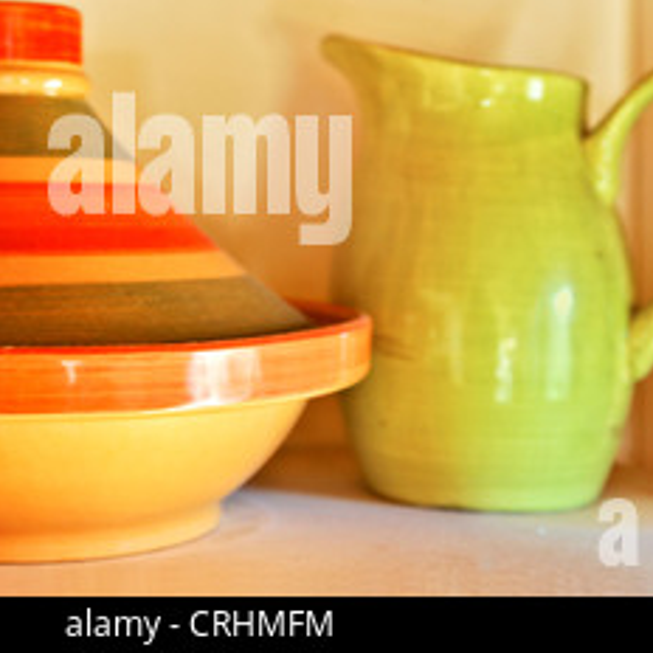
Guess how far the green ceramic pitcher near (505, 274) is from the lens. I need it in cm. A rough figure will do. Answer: 77cm
